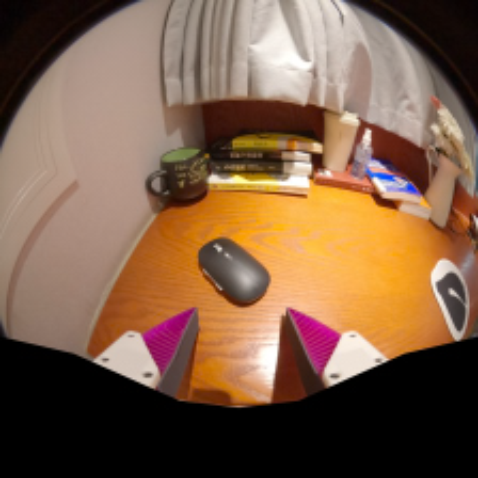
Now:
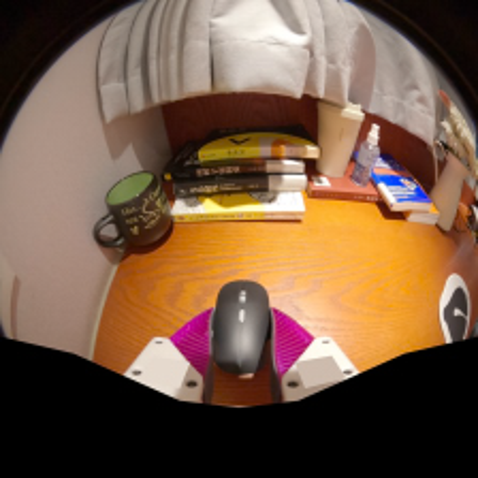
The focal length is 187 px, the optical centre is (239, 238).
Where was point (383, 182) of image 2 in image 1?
[376, 177]
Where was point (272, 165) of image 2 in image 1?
[286, 154]
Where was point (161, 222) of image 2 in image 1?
[200, 184]
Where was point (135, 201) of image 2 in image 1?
[186, 162]
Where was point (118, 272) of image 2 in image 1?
[157, 218]
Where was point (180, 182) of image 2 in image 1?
[216, 160]
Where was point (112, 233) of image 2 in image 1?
[157, 188]
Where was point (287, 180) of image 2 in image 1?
[297, 166]
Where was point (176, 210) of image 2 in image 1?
[211, 180]
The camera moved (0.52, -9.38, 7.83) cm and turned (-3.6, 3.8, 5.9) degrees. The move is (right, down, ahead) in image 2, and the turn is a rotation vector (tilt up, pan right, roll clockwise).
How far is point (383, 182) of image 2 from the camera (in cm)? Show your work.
Match in image 1: (376, 177)
Lens distortion: too large to triangulate
Depth ≈ 28.5 cm
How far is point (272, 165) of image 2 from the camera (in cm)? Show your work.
Match in image 1: (286, 154)
Lens distortion: too large to triangulate
Depth ≈ 27.3 cm
